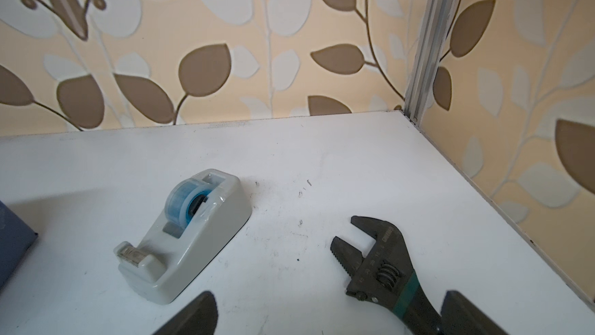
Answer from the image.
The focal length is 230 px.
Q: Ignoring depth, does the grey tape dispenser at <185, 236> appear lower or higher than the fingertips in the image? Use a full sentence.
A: In the image, the grey tape dispenser at <185, 236> appears higher than the fingertips.
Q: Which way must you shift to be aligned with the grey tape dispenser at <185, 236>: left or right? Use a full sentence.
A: Compared with the jaws, the grey tape dispenser at <185, 236> is off to the left.
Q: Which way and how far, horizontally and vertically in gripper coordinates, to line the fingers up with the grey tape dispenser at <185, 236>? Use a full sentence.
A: Aligning the claw with the grey tape dispenser at <185, 236> in the gripper's own frame takes 12.7 centimetres to the left and 5.2 centimetres down.
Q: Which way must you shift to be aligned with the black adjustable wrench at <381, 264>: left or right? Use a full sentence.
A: Compared with the jaws, the black adjustable wrench at <381, 264> is off to the right.
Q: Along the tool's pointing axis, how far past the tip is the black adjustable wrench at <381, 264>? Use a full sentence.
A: Along where the gripper points, the separation between its tips and the black adjustable wrench at <381, 264> is 9.2 centimetres.
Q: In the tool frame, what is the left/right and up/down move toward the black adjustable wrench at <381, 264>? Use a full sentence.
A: To center the black adjustable wrench at <381, 264> on the tool axis, the gripper moves 4.9 centimetres to the right and 7.9 centimetres down.
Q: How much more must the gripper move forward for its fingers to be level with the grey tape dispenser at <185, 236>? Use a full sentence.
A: The gripper's remaining advance to be level with the grey tape dispenser at <185, 236> is 9.9 centimetres.
